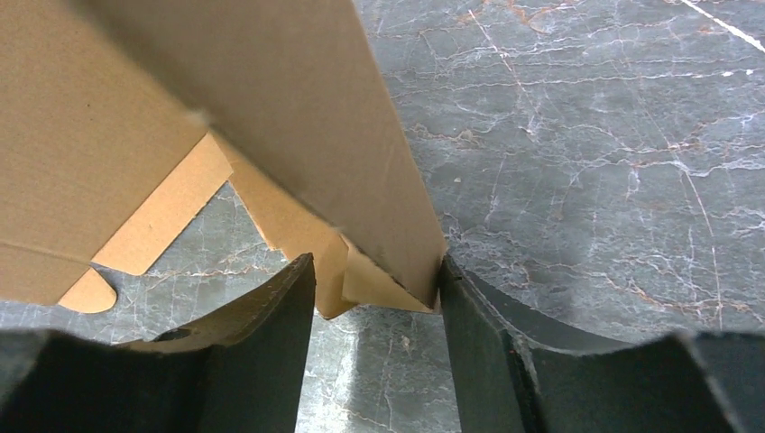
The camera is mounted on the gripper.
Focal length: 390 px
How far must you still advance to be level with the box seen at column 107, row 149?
about 2.1 in
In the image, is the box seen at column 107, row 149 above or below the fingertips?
above
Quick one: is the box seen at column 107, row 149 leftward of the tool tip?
yes
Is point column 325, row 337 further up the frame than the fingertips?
no
